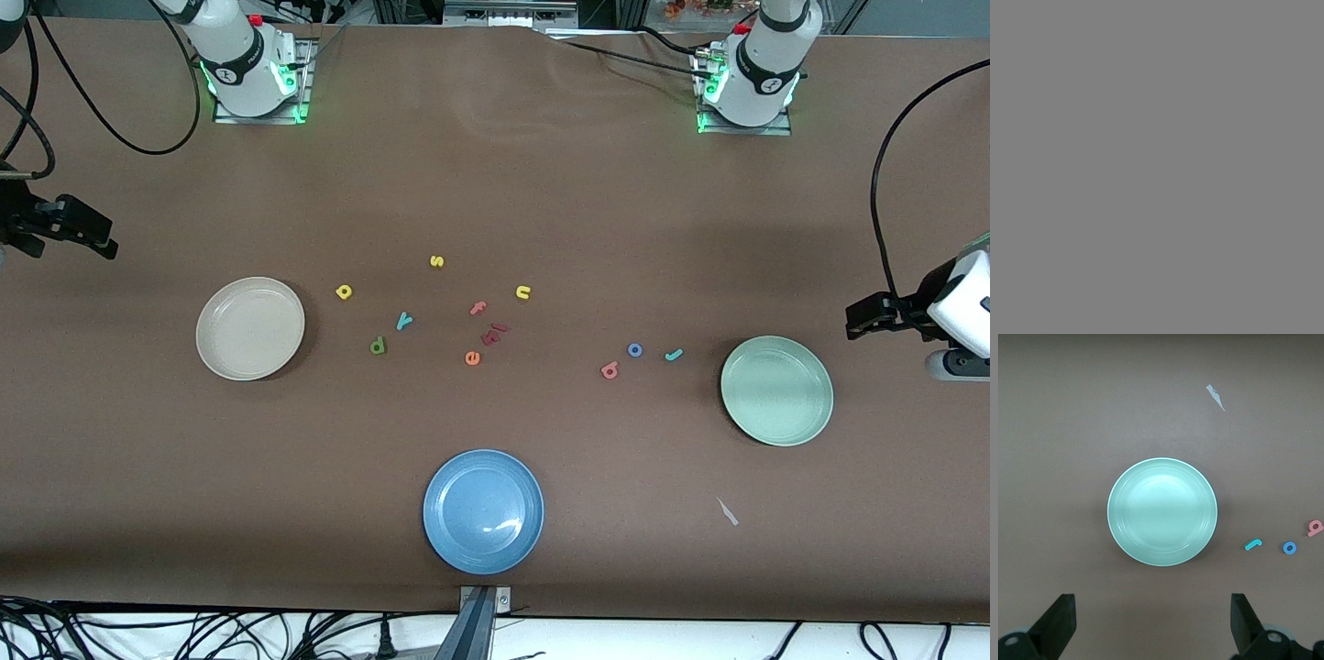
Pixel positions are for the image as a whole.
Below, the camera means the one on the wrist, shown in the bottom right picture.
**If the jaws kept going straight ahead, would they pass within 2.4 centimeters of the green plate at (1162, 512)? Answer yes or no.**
Yes

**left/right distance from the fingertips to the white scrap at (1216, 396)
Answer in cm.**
right: 9.2

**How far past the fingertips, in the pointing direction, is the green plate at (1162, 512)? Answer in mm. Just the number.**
334

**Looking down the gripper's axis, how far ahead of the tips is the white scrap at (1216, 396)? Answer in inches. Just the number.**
12.8

